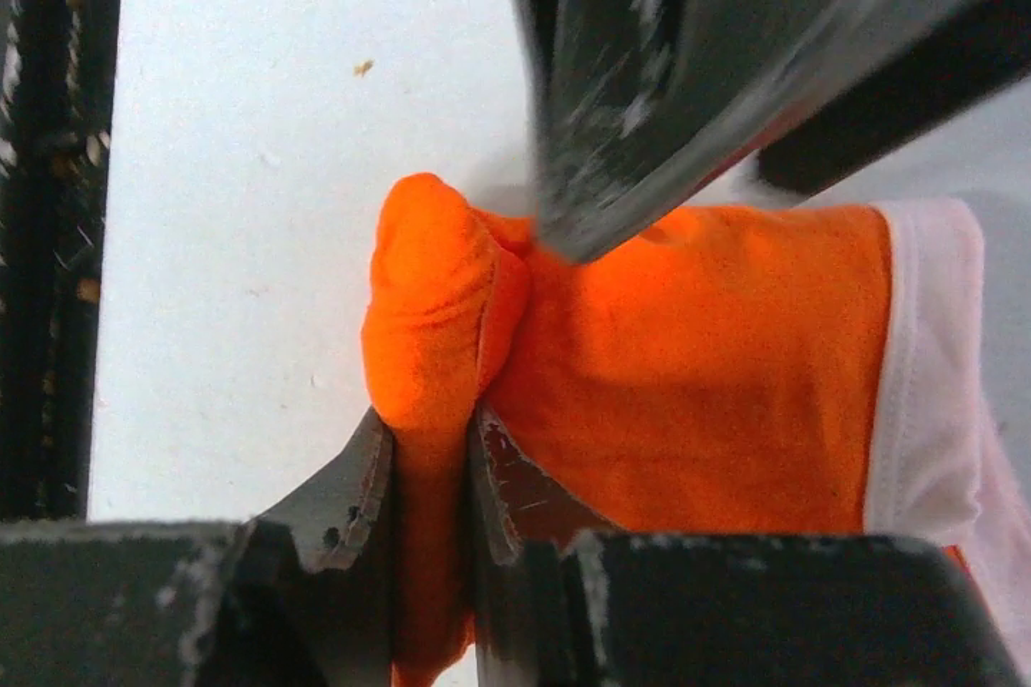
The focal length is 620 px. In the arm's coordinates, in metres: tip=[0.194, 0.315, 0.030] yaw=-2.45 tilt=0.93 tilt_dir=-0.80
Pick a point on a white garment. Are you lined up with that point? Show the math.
White garment: at (944, 497)
Where the gripper would land if lowered vertically: (435, 416)
Offset right in the image ~ 0.111 m
Offset up in the image ~ -0.017 m
Image right, in the arm's axes = (cos(yaw), sin(yaw)) = (cos(-2.45), sin(-2.45)) = (-0.770, -0.638)
Image up, in the arm's axes = (-sin(yaw), cos(yaw)) = (0.638, -0.770)
Move = offset right * image right + offset up * image up = 0.111 * (-0.770, -0.638) + (-0.017) * (0.638, -0.770) = (-0.096, -0.058) m
Goal = tip + move = (0.194, 0.315) + (-0.096, -0.058) = (0.098, 0.257) m
Distance to move = sqrt((-0.096)**2 + (-0.058)**2) = 0.112 m
Lined up (within 0.02 m)? 0.112 >= 0.02, so no
